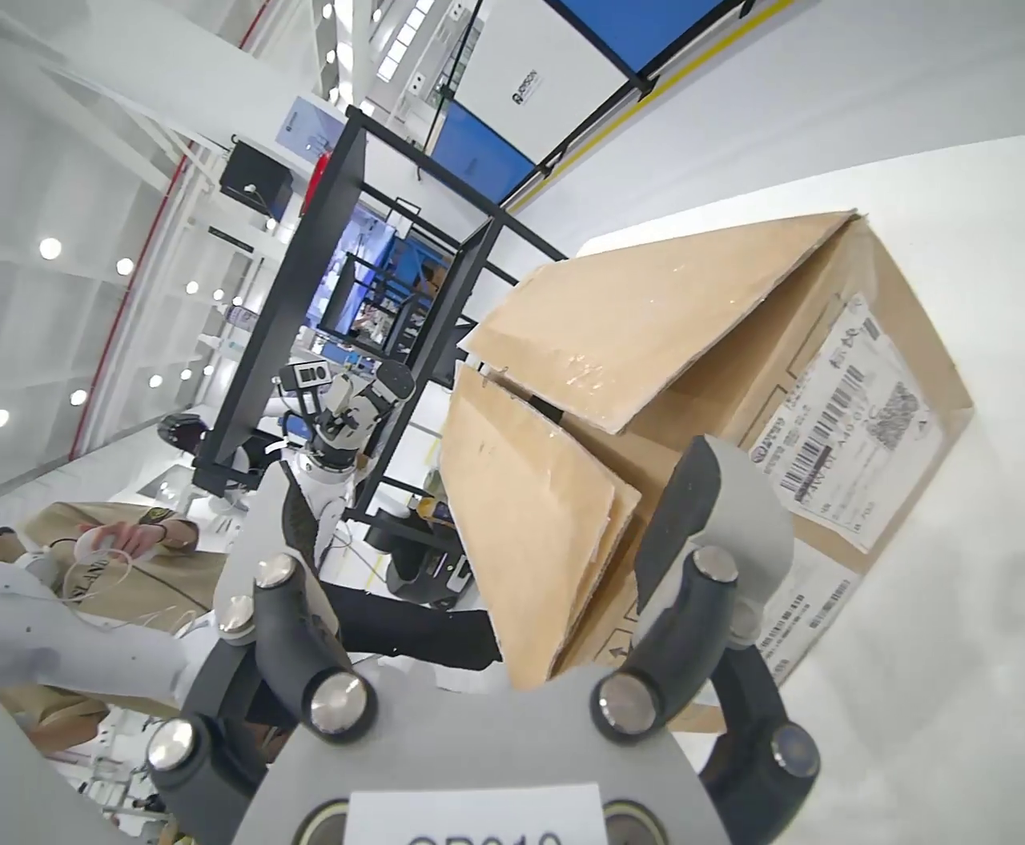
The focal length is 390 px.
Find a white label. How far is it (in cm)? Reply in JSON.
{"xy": [848, 408], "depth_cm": 15.4}
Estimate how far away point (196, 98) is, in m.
2.518
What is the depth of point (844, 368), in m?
0.147
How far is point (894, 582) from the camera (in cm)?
19.4
